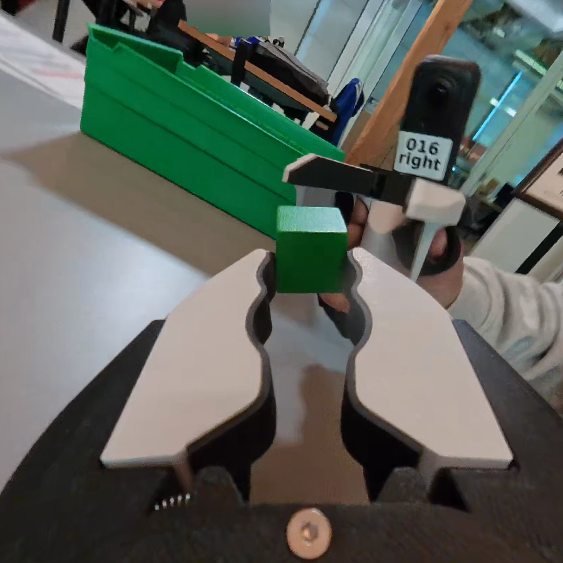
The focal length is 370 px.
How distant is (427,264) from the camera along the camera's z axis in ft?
0.683

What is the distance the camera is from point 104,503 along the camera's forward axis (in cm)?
6.0

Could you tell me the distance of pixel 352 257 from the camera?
4.67 inches

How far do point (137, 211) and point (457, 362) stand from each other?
322mm

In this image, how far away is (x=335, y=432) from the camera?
234 mm

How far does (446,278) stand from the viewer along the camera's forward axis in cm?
25.0

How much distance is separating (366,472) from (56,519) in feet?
0.633

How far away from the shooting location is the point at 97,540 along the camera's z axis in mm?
56

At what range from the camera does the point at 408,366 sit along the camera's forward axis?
7.8 cm

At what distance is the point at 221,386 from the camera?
0.077 metres

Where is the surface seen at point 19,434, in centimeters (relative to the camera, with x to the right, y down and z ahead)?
(-10.3, 6.1, 16.0)

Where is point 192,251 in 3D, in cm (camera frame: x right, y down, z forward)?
(-7.5, -2.6, 33.2)

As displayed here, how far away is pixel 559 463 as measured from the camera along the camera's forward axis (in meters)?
0.058

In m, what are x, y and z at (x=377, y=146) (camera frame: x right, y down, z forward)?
(0.768, -1.057, 2.851)
